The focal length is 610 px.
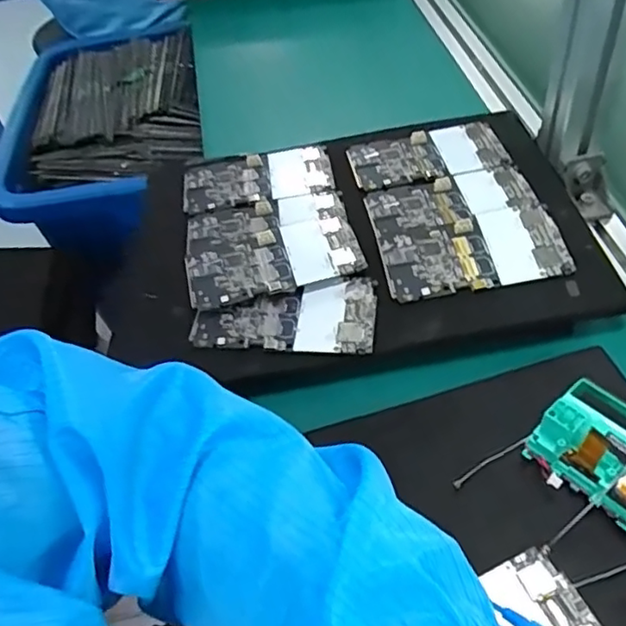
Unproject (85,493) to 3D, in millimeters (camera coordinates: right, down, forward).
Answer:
(-95, 75, 254)

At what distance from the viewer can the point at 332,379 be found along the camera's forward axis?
43.4 centimetres

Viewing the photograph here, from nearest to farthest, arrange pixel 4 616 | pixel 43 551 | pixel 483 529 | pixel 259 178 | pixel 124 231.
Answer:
pixel 4 616
pixel 43 551
pixel 483 529
pixel 259 178
pixel 124 231

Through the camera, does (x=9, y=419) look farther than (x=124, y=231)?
No

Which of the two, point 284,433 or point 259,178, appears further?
point 259,178

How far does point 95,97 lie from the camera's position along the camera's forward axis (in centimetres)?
91.5

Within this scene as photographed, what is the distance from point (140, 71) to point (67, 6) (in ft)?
1.505

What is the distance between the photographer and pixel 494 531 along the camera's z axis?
0.344 m

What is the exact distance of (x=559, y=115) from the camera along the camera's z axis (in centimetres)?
49.3

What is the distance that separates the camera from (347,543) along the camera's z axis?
0.859 feet

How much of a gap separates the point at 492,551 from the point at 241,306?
0.762ft

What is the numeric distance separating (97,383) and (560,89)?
1.356 feet

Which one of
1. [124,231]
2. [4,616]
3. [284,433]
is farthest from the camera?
[124,231]

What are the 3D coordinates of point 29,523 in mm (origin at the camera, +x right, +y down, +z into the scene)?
(-112, 83, 241)

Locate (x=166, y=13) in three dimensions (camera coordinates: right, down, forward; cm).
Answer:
(-27.3, -56.0, 113.7)

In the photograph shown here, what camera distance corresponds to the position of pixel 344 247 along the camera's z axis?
0.463 m

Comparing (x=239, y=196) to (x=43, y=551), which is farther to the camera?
(x=239, y=196)

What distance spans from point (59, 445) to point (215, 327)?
196 millimetres

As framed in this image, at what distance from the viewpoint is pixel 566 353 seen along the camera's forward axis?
42.1cm

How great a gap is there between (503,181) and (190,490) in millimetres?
361

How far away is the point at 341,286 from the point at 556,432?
0.180 meters

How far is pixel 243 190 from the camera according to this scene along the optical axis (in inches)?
20.94

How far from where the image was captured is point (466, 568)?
10.83 inches
